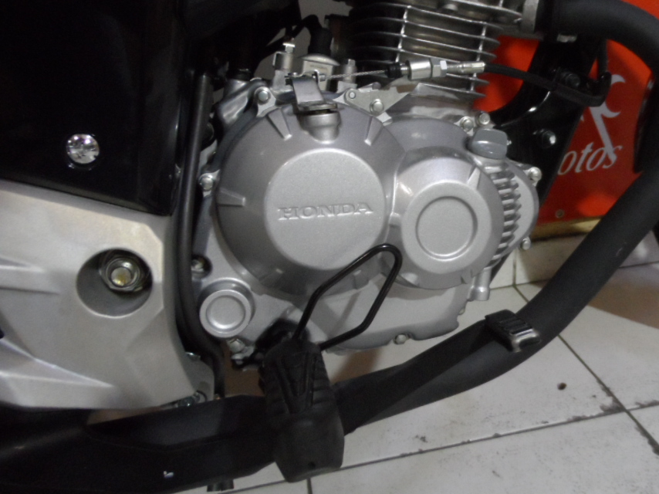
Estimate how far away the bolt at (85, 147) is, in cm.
36.0
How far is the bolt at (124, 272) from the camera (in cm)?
38.0
